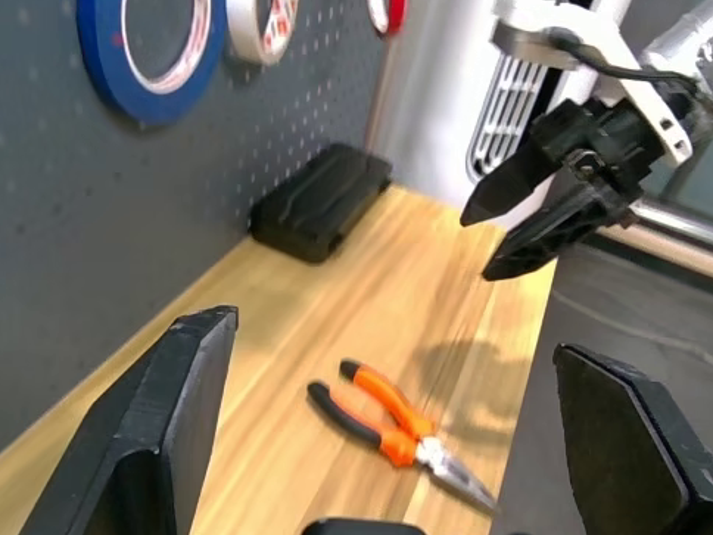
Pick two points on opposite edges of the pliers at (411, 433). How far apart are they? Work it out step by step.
Actual size: about 4.2 cm
Opposite edges: (391, 461), (424, 417)
Size in the image = sqrt((424 - 391)^2 + (461 - 417)^2) = 55 px
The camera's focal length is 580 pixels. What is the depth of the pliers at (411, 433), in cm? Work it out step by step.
Distance = focal length * actual size / size in the image = 580 * 4.2 / 55 = 44.3 cm
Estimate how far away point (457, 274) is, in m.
0.618
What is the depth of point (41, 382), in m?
0.359
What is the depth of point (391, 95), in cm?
105.5
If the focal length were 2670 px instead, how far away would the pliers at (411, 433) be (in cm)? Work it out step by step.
Distance = focal length * actual size / size in the image = 2670 * 4.2 / 55 = 203.9 cm
